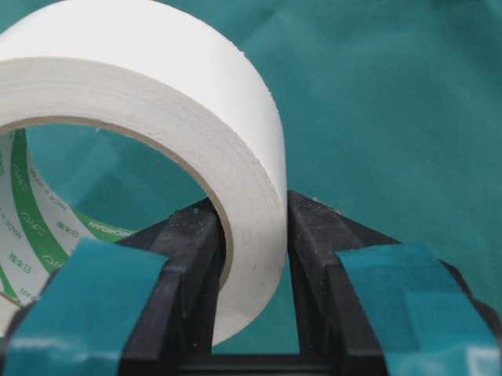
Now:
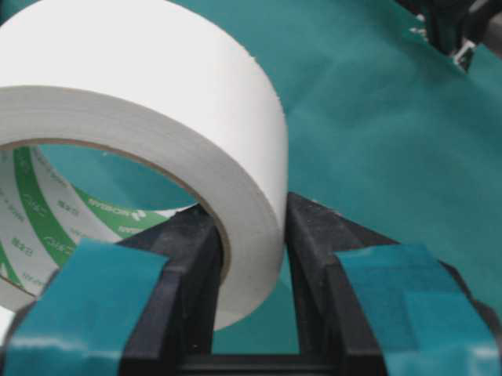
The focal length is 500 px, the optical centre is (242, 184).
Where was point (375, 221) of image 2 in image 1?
[355, 149]
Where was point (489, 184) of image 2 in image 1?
[482, 125]
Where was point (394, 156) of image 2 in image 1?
[388, 80]
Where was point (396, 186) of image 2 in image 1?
[384, 113]
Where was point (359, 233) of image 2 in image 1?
on the gripper
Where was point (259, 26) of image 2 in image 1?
out of view
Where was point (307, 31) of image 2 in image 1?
out of view
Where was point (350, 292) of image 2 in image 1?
on the gripper
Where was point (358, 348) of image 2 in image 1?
on the gripper
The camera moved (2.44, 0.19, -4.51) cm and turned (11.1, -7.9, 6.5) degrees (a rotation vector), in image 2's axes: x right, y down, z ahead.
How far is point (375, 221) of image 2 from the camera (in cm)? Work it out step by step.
Same point in image 1: (355, 149)
Lens distortion: small
Corrected for the turn = (355, 149) rotated by (-11.1, 7.9, -6.5) degrees = (431, 229)
Parallax in x = 431 - 375 = 56 px
Pixels from centre = 431 - 242 = 189 px
Depth = (focal length * move right - pixels from centre * move ahead) / parallax = (500 * 2.44 - 189 * (-4.51)) / 56 = (1220 - (-852.39)) / 56 = 2072.39 / 56 = 37.0 cm
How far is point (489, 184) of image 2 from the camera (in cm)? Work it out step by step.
Same point in image 1: (482, 125)
Lens distortion: small
Corrected for the turn = (482, 125) rotated by (-11.1, 7.9, -6.5) degrees = (567, 189)
Parallax in x = 567 - 489 = 78 px
Pixels from centre = 567 - 242 = 325 px
Depth = (focal length * move right - pixels from centre * move ahead) / parallax = (500 * 2.44 - 325 * (-4.51)) / 78 = (1220 - (-1465.75)) / 78 = 2685.75 / 78 = 34.4 cm
